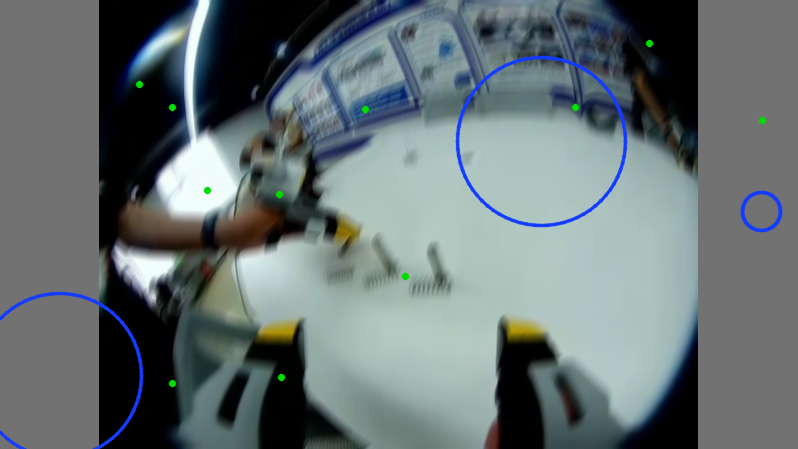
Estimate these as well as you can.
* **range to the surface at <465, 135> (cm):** 65.1
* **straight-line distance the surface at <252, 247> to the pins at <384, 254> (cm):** 20.2
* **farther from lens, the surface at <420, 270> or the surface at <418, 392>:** surface at <420, 270>
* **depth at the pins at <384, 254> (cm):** 26.5
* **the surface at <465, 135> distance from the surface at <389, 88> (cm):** 198.4
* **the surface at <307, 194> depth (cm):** 61.4
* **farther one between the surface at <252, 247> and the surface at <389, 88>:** surface at <389, 88>
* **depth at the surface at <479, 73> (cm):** 138.1
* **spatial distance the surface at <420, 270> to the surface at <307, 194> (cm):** 52.6
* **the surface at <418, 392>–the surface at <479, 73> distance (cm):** 227.3
